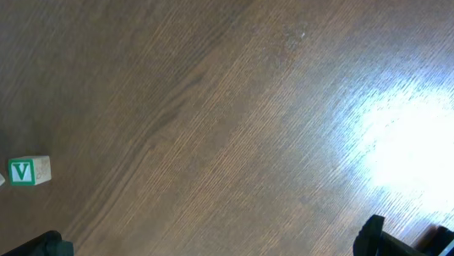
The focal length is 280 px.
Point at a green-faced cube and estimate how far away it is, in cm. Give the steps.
Position in the image: (29, 169)
Opposite edges: (30, 156), (30, 185)
Apparent size = 185 − 156 = 29 px
Physical size ≈ 3.2 cm
Distance = focal length × physical size / apparent size = 280 × 3.2 / 29 = 30.9 cm
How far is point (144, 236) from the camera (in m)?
0.33
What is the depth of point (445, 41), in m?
0.28
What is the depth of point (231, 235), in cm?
32.5
